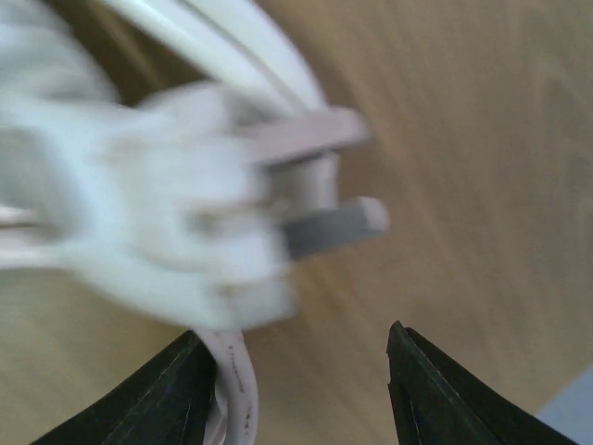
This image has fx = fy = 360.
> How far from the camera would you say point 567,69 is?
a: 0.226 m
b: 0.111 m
b
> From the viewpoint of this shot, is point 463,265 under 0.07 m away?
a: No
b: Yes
a
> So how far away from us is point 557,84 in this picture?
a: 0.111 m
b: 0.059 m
a
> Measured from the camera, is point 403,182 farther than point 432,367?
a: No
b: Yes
b
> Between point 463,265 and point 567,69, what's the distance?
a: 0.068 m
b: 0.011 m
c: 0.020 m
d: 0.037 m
a
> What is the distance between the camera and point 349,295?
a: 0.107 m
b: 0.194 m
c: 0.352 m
a
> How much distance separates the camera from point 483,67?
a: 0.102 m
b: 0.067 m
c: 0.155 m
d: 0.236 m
a
